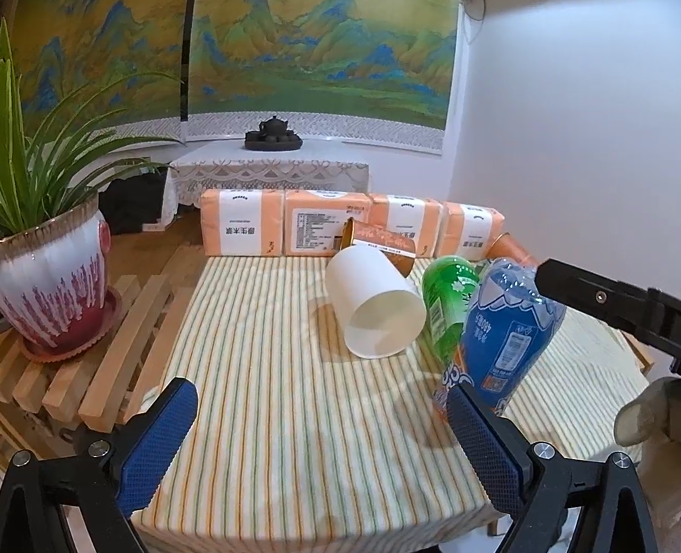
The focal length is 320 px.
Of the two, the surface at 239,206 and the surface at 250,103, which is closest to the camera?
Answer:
The surface at 239,206
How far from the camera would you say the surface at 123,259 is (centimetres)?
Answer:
97.1 cm
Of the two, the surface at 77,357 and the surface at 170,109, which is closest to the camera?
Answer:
The surface at 77,357
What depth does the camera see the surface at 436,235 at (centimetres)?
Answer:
46.1 cm
